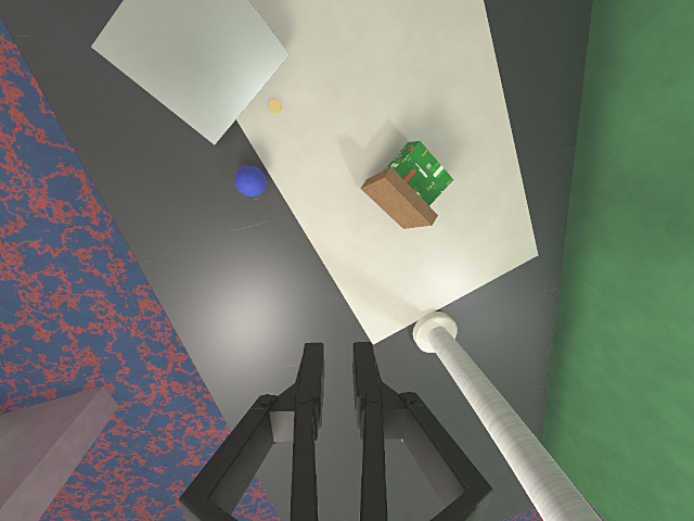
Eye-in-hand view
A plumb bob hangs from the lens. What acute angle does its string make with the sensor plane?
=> 67 degrees
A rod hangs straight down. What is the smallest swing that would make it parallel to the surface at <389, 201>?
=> 23 degrees
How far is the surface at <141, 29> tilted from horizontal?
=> 24 degrees
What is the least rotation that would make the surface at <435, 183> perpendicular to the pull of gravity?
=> 0 degrees
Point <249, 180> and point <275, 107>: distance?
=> 4.3 inches
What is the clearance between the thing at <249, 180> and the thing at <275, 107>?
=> 3.1 inches
